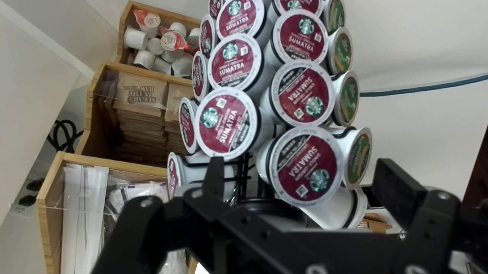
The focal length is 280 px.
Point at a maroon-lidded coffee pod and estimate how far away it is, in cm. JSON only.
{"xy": [307, 166], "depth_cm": 17.9}
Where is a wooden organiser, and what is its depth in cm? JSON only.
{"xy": [91, 161], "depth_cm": 30.2}
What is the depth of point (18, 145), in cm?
34.5
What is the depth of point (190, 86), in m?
0.392
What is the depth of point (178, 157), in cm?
21.4
